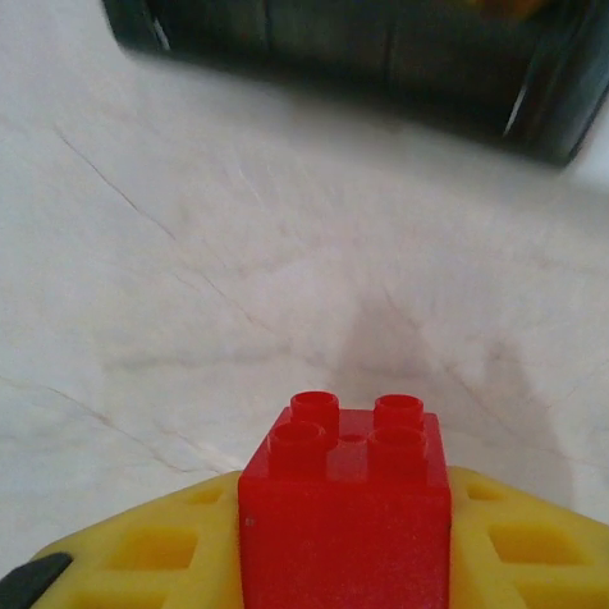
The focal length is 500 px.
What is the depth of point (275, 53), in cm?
11.9
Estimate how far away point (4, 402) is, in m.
0.179
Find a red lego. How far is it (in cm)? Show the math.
Pixel: (344, 506)
Endpoints: (238, 502), (450, 502)
Apparent size = 450 − 238 = 212 px
Physical size ≈ 3.1 cm
Depth = focal length × physical size ÷ apparent size = 500 × 3.1 ÷ 212 = 7.3 cm
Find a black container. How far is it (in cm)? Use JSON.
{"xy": [366, 50], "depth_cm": 11.1}
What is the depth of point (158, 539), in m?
0.069
